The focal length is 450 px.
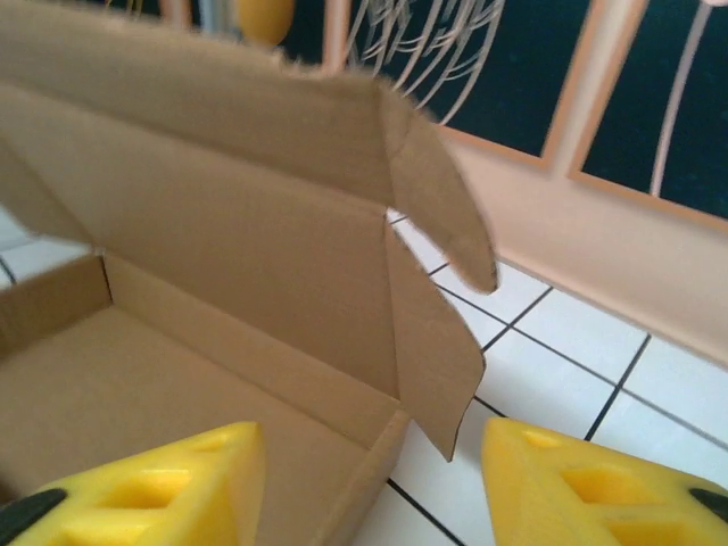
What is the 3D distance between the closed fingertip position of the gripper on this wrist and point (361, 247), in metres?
0.093

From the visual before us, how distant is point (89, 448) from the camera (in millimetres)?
271

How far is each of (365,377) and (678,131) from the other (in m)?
0.357

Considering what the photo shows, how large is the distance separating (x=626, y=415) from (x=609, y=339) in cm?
9.3

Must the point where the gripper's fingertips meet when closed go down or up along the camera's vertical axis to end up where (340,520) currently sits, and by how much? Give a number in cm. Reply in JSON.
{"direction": "down", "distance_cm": 7.5}

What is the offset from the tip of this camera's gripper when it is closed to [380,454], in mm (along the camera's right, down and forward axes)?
(7, 57, 139)

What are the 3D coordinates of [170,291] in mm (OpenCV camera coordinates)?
(-142, 10, 329)

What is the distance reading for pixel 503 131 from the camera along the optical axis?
0.499 m

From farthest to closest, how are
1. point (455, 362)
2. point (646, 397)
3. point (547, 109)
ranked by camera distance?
point (547, 109) → point (646, 397) → point (455, 362)

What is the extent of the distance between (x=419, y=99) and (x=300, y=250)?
42.8 cm

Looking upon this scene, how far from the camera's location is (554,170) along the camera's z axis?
1.555ft

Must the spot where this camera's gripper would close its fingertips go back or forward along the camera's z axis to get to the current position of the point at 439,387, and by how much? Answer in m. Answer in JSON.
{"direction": "forward", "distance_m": 0.100}

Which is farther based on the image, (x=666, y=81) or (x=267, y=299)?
(x=666, y=81)

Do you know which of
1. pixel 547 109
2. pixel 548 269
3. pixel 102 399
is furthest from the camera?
pixel 548 269

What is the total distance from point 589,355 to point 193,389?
0.327 metres

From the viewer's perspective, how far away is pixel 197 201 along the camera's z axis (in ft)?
0.714

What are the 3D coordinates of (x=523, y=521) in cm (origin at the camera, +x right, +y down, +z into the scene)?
(2.5, 3.8, 7.0)

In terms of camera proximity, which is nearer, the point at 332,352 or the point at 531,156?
the point at 332,352

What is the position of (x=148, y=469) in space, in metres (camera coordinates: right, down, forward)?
(-0.034, 0.030, 0.071)

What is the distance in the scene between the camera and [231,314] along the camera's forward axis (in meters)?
0.306

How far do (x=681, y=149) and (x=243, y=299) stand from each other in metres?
0.396

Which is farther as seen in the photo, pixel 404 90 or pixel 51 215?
pixel 404 90

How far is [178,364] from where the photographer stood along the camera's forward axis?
33.4 cm

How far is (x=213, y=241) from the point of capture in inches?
9.40

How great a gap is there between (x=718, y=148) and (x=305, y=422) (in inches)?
15.94

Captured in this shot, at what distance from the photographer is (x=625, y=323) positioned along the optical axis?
0.435 meters

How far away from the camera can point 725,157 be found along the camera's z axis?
0.375 meters
